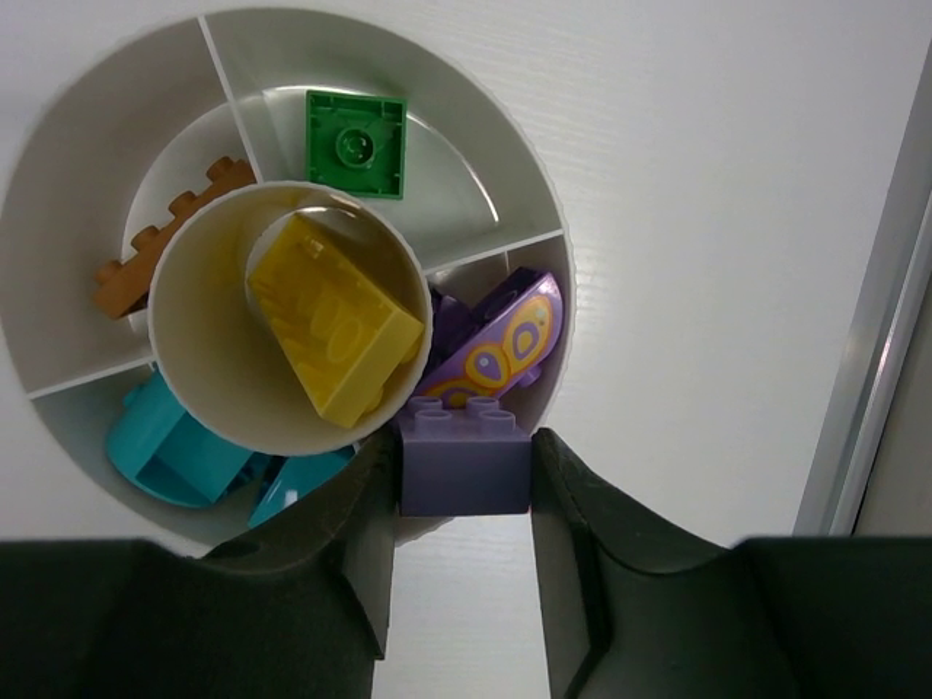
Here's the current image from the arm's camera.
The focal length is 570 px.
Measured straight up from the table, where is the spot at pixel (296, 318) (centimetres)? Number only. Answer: 8.6
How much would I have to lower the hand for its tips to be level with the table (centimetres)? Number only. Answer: 10.7
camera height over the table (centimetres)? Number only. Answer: 24.5
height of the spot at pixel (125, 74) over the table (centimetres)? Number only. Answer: 8.7
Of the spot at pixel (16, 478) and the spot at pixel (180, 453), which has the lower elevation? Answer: spot at pixel (16, 478)
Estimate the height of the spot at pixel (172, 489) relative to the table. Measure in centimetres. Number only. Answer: 8.5
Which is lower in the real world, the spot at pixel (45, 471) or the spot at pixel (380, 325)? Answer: spot at pixel (45, 471)
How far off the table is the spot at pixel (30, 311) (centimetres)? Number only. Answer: 8.5
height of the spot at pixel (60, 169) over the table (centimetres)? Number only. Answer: 8.2
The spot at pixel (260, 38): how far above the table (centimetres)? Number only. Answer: 8.3
